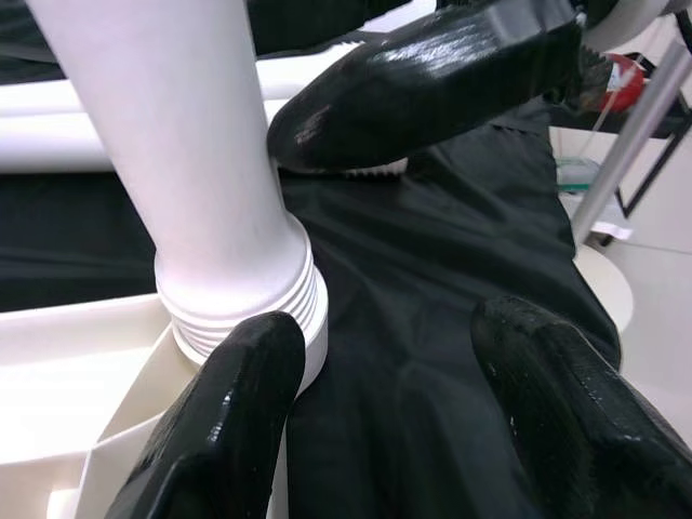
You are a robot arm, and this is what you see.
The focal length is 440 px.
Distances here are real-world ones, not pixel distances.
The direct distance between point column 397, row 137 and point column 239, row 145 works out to 1.5 inches.
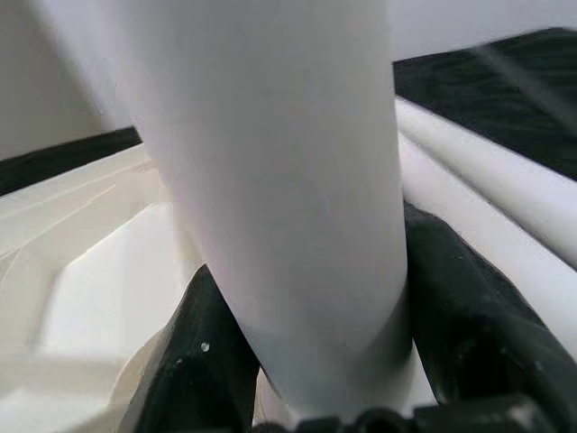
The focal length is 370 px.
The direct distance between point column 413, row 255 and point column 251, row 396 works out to 1.6 inches.
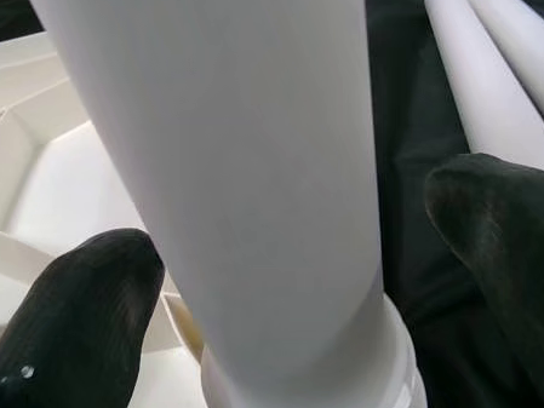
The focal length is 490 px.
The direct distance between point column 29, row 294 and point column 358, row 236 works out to 2.0 inches.
